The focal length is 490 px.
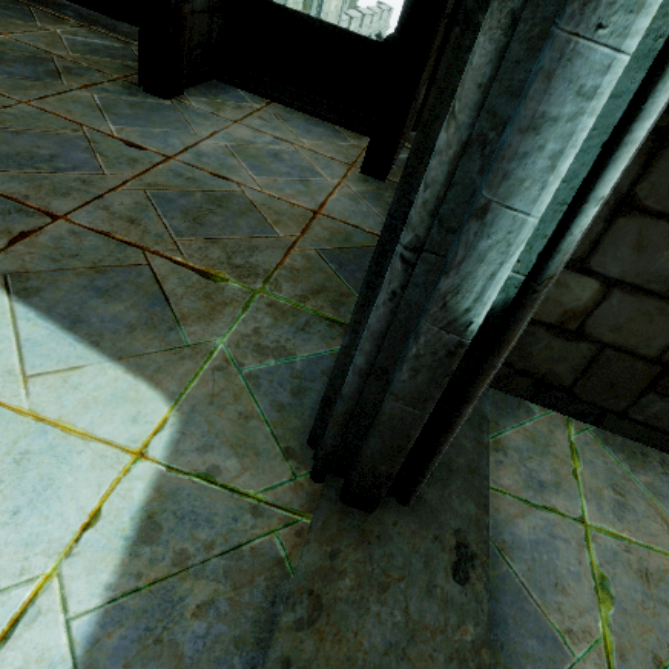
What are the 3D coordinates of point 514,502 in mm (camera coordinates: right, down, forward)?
(806, 743, 2165)

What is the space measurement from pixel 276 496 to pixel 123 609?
1.95 ft

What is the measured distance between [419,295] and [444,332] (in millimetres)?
142

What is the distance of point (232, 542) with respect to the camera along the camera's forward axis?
5.75ft

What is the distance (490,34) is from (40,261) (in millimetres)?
2425

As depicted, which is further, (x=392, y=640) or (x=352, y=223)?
(x=352, y=223)

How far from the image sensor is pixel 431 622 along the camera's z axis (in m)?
1.65

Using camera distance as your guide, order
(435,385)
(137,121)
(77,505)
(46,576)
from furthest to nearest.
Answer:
1. (137,121)
2. (77,505)
3. (46,576)
4. (435,385)

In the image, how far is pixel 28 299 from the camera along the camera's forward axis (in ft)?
7.75

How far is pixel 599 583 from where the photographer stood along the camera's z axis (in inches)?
77.3

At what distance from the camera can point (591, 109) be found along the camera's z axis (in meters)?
0.93

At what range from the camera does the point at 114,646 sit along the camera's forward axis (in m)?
1.46

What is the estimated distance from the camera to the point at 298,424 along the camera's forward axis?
7.22 feet

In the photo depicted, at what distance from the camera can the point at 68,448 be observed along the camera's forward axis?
6.12 ft

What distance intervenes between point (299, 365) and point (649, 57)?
1880 mm

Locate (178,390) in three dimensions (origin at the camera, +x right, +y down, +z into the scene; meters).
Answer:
(-0.66, 0.24, 2.18)

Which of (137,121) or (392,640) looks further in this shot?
(137,121)

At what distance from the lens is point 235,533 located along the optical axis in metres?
1.78

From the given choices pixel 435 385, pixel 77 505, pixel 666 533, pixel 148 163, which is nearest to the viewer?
pixel 435 385

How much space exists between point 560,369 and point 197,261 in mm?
2118

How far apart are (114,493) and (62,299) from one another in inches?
42.8

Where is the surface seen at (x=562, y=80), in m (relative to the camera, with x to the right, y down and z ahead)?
(0.45, -0.50, 0.91)

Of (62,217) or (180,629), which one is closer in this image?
(180,629)
